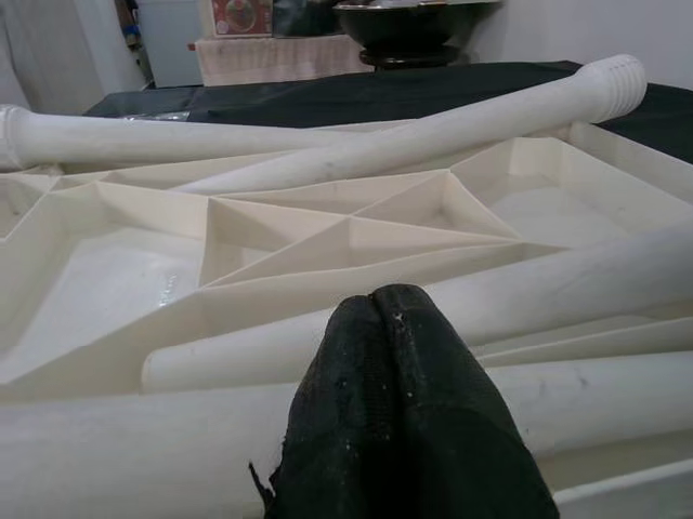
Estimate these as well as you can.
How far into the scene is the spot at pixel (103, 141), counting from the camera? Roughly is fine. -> around 329 millimetres
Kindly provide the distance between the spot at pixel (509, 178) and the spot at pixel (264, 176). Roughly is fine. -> around 196 millimetres
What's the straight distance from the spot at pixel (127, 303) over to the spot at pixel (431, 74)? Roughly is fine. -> around 701 millimetres
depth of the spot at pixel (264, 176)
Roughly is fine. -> around 303 millimetres
